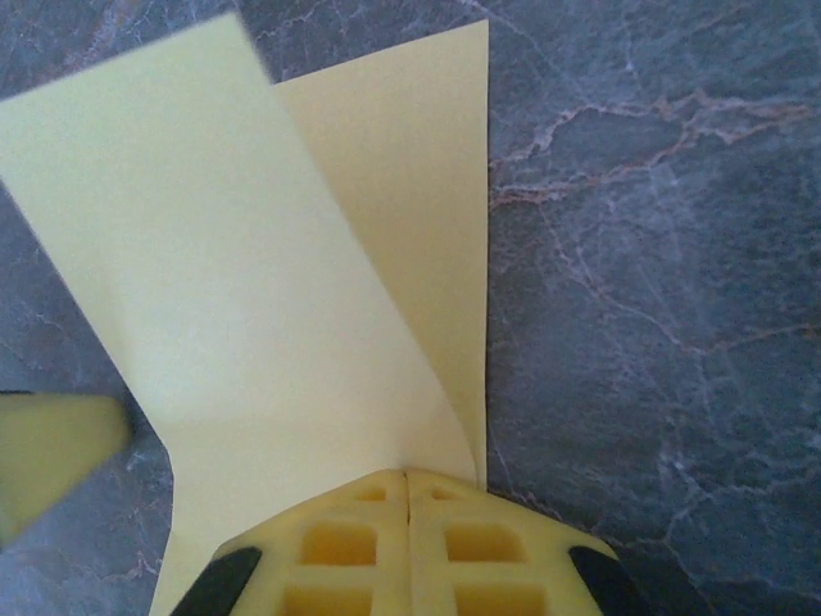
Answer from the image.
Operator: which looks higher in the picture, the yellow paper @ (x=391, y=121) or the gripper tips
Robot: The yellow paper @ (x=391, y=121).
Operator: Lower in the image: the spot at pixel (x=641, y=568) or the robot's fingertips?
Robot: The spot at pixel (x=641, y=568).
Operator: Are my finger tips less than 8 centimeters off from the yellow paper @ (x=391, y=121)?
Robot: Yes.
